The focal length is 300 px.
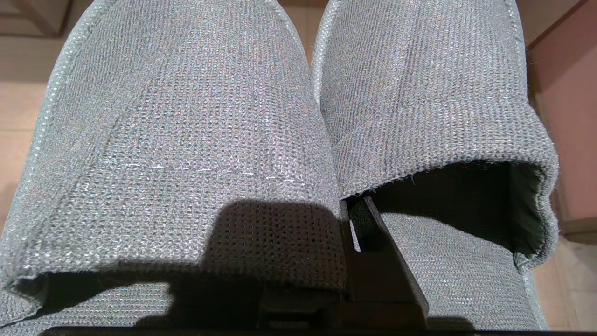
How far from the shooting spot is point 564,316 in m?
0.611

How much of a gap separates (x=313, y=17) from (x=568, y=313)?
89.1 cm

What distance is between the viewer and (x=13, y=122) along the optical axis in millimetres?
671

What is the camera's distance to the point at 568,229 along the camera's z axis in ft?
2.103

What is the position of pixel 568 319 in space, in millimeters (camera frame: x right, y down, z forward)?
(551, 312, 609)

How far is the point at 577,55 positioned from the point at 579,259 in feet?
1.446

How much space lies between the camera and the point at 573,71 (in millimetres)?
650

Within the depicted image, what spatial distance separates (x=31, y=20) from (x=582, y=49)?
1.242 meters

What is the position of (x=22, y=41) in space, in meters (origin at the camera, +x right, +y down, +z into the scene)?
(-0.678, -0.306, 0.729)

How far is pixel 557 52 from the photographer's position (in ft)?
2.257

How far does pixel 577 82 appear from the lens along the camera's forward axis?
2.099 ft

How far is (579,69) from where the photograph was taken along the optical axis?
2.085 feet

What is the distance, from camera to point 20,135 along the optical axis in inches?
26.10

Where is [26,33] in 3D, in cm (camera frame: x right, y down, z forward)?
(-67.5, -33.1, 73.8)

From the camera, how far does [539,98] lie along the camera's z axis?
73.0 centimetres
